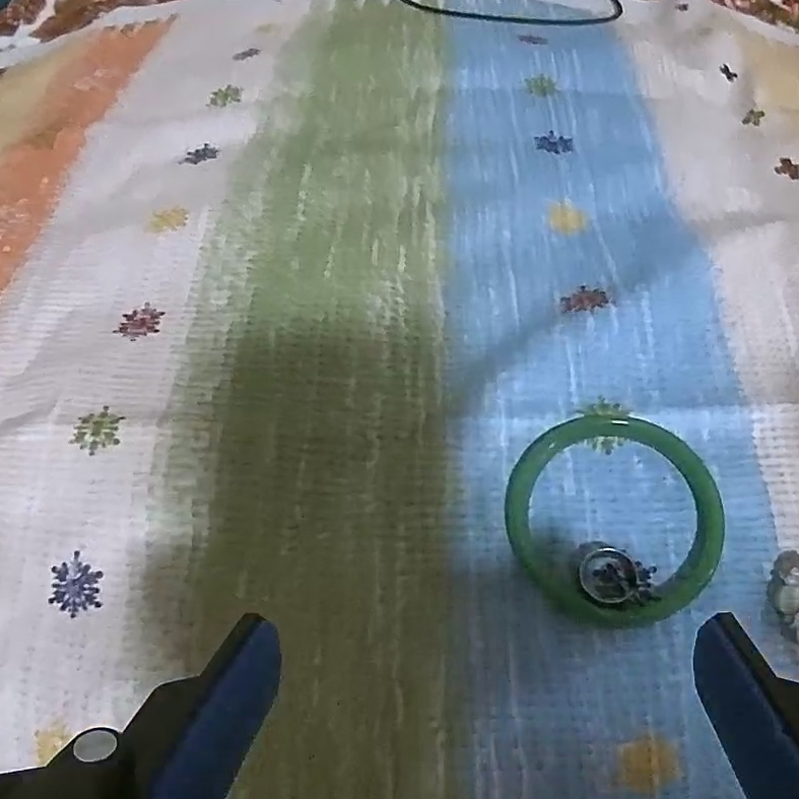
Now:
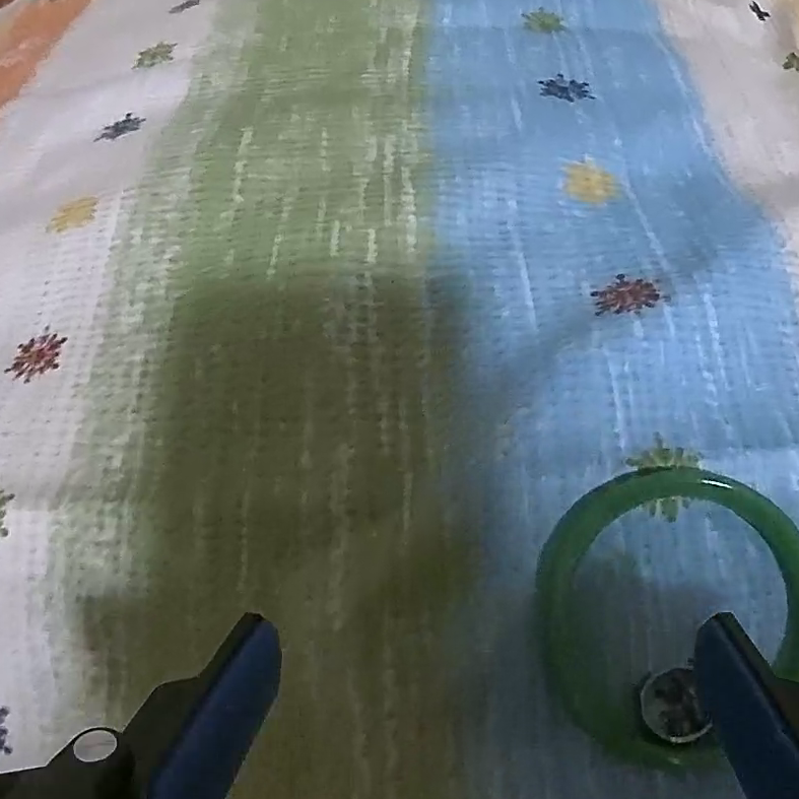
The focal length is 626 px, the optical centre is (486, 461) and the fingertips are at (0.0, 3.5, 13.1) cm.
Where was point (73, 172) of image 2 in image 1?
[162, 187]
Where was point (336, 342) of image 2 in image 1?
[375, 325]
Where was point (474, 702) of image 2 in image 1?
[461, 566]
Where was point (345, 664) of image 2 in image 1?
[373, 536]
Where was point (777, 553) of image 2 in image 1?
[690, 484]
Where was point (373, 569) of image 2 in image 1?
[395, 474]
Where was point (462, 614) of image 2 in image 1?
[455, 506]
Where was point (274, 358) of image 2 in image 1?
[328, 334]
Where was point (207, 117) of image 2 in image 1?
[273, 153]
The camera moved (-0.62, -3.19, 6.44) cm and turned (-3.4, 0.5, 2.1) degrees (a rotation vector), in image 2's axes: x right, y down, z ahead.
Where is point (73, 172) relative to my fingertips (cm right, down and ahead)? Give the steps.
Match in image 1: (162, 187)
Lens distortion: too large to triangulate
Depth ~ 19.3 cm
Right of the camera ~ -16.8 cm
Down from the camera ~ -11.7 cm
Offset = (right, down, depth) - fingertips = (-16.8, -11.7, 19.3) - (0.0, 3.5, 13.1) = (-16.8, -15.2, 6.2) cm
Would closing now pinch that exact spot? no
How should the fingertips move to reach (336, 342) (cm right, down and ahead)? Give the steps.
Match in image 1: (375, 325)
Lens distortion: small
Without the rotation = (375, 325) rotated by (3.4, -0.5, -2.1) degrees = (362, 290)
Shift in y = 290 - 342 = -52 px
Pixels from centre = 290 - 461 = -171 px
Depth = (focal length * move down - pixels from centre * move ahead) / shift = (626 * (-3.19) - (-171) * 6.44) / (-52) = (-1996.94 - (-1101.24)) / (-52) = -895.7 / (-52) = 17.2 cm
Right of the camera ~ -4.3 cm
Down from the camera ~ -3.4 cm
Offset = (right, down, depth) - fingertips = (-4.3, -3.4, 17.2) - (0.0, 3.5, 13.1) = (-4.3, -6.9, 4.1) cm
Would closing now pinch that exact spot? no
